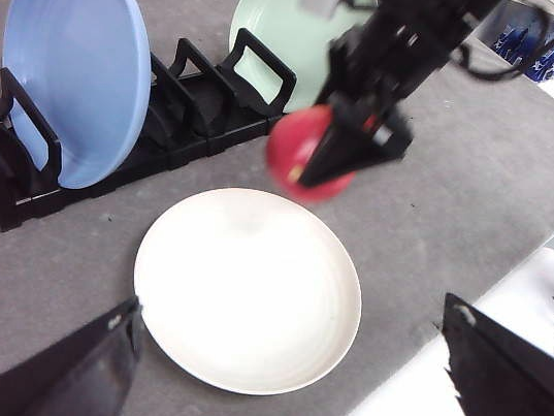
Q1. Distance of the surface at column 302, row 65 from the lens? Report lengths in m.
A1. 0.59

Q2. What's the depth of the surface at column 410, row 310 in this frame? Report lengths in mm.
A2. 476

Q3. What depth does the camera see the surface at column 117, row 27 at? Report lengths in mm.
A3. 390

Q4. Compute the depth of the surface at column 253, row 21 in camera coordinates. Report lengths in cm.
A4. 62

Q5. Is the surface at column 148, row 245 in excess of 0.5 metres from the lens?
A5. No.

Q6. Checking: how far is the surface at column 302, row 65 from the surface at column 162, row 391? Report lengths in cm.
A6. 41

